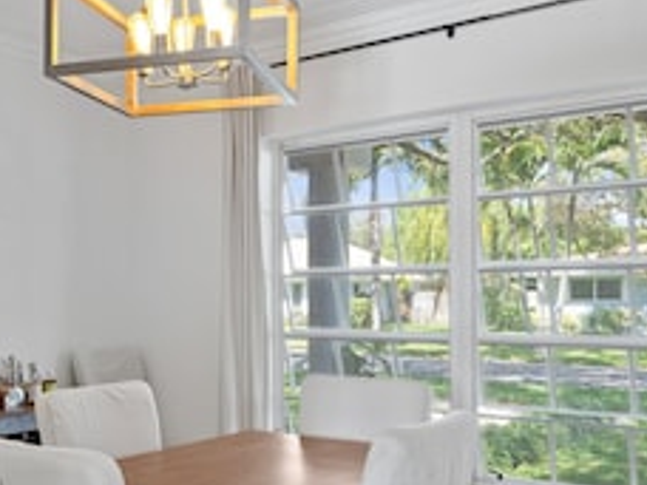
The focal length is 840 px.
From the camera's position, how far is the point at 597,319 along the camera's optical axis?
3650 mm

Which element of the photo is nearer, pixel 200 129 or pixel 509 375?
pixel 509 375

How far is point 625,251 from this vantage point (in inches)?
142

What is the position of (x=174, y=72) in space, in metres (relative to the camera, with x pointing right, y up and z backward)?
(-0.44, 0.48, -2.39)

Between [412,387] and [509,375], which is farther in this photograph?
[509,375]

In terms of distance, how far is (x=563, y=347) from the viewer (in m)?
3.69

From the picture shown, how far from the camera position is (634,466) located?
11.6ft

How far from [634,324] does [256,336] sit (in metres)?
1.60

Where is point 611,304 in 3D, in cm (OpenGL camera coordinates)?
(109, -26, -363)

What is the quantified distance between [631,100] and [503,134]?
0.49m

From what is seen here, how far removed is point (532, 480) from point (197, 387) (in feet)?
5.54

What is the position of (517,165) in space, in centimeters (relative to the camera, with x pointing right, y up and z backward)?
(78, 32, -384)

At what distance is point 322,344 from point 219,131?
123cm

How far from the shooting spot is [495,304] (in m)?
3.85

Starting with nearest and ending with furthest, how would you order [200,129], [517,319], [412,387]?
1. [412,387]
2. [517,319]
3. [200,129]

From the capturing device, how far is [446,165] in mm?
3958

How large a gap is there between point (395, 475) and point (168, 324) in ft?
9.56

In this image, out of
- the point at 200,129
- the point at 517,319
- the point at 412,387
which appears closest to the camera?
the point at 412,387

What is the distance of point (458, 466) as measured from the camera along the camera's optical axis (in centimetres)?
212

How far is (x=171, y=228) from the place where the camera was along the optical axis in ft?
14.9

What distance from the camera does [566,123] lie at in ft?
12.3

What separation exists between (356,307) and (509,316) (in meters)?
0.71
